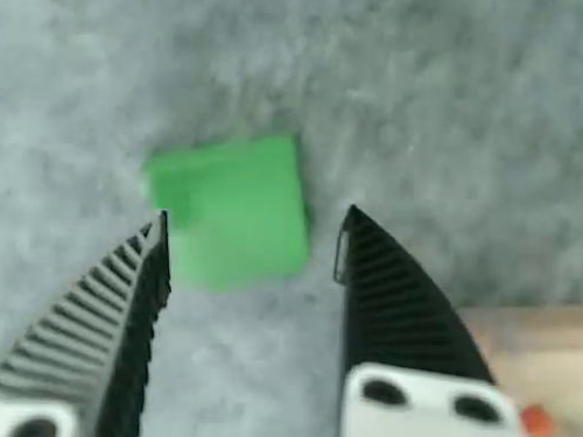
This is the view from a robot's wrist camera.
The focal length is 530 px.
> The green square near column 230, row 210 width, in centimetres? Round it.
3 cm
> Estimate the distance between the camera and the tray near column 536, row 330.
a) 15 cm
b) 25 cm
a
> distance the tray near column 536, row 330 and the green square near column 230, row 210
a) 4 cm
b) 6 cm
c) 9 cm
c
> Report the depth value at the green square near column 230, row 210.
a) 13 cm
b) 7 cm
a
